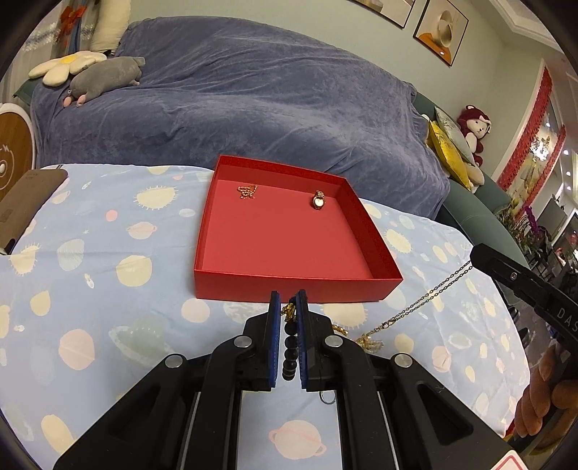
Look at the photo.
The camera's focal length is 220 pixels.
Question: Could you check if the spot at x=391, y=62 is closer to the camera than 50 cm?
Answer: No

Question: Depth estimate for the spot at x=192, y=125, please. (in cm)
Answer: 65.6 cm

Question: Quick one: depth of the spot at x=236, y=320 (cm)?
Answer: 21.3 cm

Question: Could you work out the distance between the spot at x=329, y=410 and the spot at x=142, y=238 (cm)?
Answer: 28.6 cm

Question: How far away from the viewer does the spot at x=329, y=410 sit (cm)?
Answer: 17.0 cm

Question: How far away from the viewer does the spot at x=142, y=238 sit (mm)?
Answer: 236 mm

